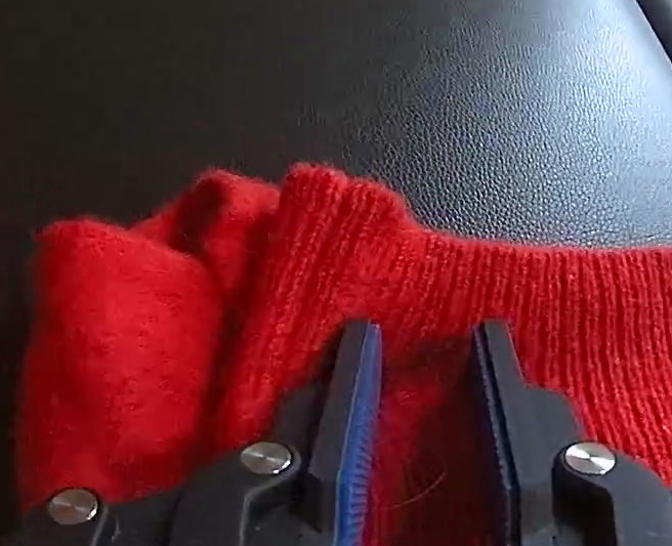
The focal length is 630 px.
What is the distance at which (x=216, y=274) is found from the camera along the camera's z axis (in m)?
0.132

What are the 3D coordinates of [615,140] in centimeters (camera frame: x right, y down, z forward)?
(10.8, -4.9, 22.4)

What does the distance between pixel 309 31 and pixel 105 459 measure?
0.587 feet

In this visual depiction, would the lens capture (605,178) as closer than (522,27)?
Yes

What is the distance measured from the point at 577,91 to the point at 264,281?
0.174 meters

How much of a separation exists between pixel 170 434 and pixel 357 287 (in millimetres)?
49

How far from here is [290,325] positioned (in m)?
0.125

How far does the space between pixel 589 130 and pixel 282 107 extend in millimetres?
117

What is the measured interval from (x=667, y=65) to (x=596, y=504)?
26.8cm

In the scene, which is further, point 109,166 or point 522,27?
point 522,27

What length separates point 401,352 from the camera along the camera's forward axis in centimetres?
13.1

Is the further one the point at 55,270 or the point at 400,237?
the point at 400,237

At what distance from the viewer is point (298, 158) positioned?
191 mm

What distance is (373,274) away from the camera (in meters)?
0.135

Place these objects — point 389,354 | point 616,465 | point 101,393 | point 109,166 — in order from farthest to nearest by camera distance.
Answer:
point 109,166, point 389,354, point 101,393, point 616,465

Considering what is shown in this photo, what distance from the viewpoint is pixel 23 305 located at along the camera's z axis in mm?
147

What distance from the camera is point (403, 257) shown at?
138 mm

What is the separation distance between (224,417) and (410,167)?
11.1cm

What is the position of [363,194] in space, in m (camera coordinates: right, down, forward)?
(0.006, -0.017, 0.138)

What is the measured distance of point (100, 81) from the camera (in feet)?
0.645

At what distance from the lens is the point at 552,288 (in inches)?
5.49

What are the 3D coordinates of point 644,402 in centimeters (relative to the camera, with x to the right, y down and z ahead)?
(6.6, 3.1, 12.6)

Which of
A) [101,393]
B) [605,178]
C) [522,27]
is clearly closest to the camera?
[101,393]
